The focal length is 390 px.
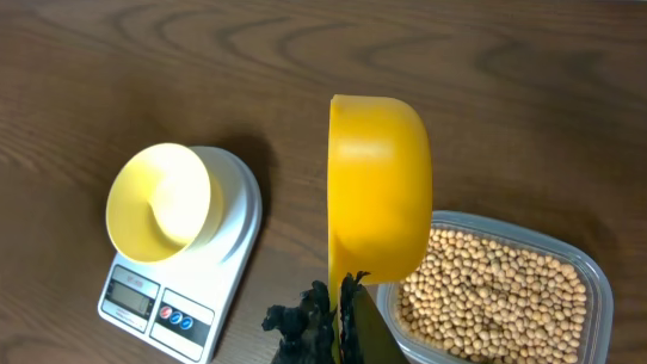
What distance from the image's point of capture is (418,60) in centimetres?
43.6

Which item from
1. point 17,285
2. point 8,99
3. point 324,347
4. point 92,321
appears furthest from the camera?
point 8,99

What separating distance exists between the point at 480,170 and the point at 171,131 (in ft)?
1.23

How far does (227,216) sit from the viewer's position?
0.40 m

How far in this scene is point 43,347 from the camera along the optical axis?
1.508 feet

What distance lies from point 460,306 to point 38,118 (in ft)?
2.03

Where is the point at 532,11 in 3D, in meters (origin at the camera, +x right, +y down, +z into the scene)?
(0.229, -0.187, 0.418)

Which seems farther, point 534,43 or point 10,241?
point 10,241

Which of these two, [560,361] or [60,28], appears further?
[60,28]

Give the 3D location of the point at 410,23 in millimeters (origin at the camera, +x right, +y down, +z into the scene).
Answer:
(102, -186, 451)

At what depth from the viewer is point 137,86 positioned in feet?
1.75

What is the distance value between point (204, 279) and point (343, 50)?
30.5 cm

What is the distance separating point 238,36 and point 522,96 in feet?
1.16

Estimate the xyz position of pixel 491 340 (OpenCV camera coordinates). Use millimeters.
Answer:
(128, 121, 294)

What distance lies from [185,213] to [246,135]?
11.9 centimetres

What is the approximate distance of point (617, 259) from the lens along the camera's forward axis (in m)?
0.34

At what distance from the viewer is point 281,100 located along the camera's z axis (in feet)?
1.53

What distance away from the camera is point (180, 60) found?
526 millimetres

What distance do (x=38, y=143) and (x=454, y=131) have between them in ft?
1.86

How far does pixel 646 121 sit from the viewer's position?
1.181 feet

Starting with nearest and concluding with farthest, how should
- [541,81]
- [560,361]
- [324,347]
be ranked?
[324,347] < [560,361] < [541,81]

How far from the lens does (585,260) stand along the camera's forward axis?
278 mm

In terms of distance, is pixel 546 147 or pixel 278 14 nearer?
pixel 546 147
